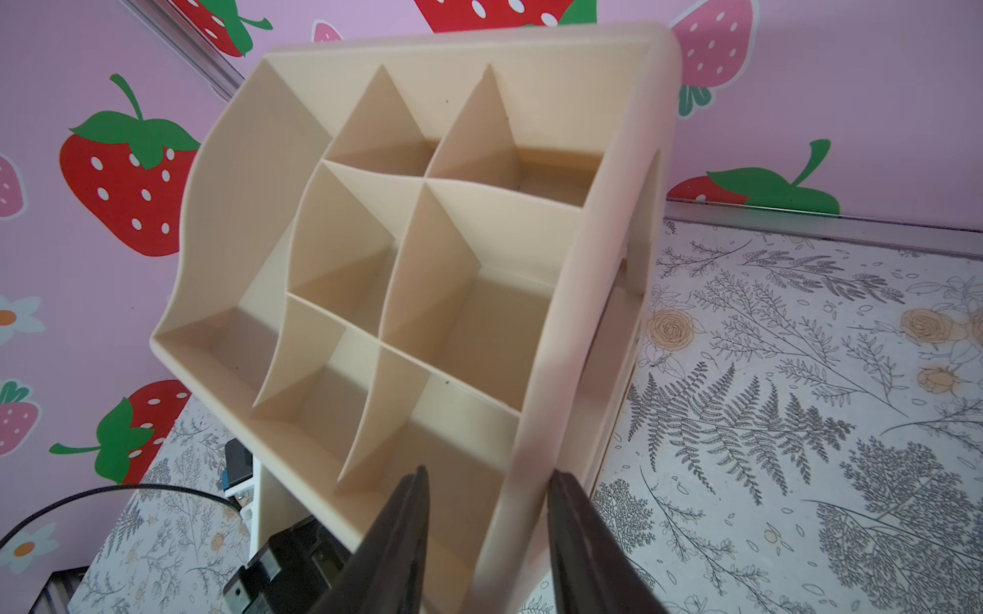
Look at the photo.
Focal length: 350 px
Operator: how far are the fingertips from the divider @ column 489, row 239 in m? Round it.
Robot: 0.08
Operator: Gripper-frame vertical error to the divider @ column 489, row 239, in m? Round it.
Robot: 0.05 up
